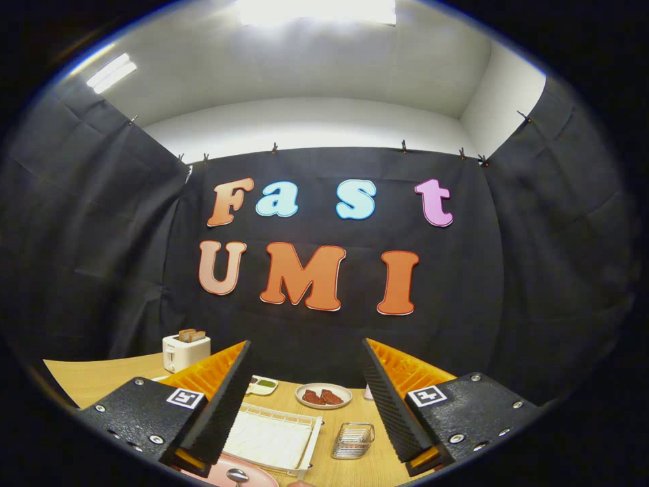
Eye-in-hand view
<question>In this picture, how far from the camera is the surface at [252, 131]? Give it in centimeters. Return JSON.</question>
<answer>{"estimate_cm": 161.3}</answer>
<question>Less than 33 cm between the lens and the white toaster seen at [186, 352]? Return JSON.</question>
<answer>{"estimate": false}</answer>
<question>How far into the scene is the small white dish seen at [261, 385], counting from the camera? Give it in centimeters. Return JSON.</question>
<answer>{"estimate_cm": 61.6}</answer>
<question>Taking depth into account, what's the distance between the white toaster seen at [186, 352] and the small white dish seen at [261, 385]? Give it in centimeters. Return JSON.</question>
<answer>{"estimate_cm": 30.5}</answer>
